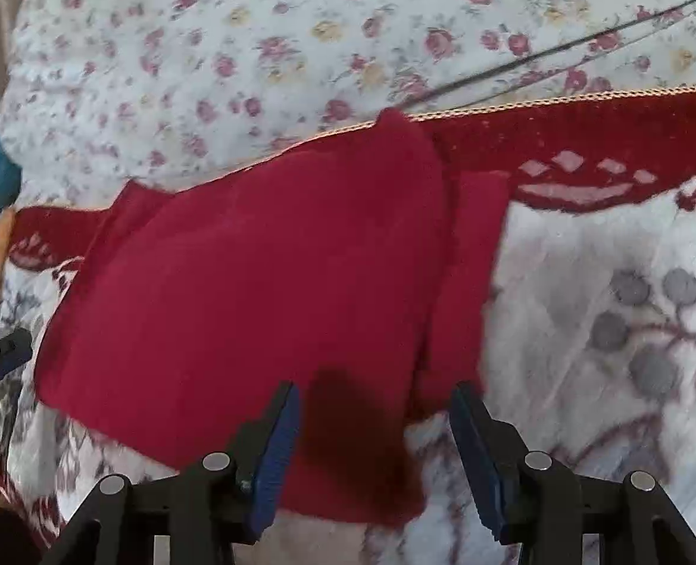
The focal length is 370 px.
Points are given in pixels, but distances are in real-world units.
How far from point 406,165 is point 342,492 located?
0.651 ft

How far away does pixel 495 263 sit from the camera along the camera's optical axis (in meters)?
0.186

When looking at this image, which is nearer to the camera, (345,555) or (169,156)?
(345,555)

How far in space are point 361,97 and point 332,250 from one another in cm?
18.5

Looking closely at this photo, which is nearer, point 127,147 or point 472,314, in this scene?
point 472,314

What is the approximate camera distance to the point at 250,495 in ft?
0.231

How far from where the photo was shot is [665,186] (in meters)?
0.173

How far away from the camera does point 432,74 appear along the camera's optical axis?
27.7 centimetres

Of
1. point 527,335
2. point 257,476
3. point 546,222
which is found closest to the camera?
point 257,476

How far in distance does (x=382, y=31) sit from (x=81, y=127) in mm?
507

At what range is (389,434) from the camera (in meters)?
0.146

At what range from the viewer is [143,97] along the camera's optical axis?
15.12 inches

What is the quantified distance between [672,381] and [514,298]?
9.2 cm

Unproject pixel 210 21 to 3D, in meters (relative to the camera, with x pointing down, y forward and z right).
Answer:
(-0.286, 0.306, -0.154)

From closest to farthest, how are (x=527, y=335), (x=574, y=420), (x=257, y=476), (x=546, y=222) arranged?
(x=257, y=476)
(x=574, y=420)
(x=527, y=335)
(x=546, y=222)

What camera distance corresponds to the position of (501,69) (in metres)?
0.253

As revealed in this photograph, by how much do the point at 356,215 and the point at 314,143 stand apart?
0.522 ft

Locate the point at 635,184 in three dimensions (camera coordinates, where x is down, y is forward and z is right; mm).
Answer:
(-68, 183, 190)

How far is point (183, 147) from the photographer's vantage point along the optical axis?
0.405m

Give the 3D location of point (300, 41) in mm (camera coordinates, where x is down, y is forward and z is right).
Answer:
(-231, 295, -49)

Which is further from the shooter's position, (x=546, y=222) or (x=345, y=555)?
(x=546, y=222)

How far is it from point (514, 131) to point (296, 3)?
238 mm

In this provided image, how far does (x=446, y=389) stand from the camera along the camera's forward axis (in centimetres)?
15.3
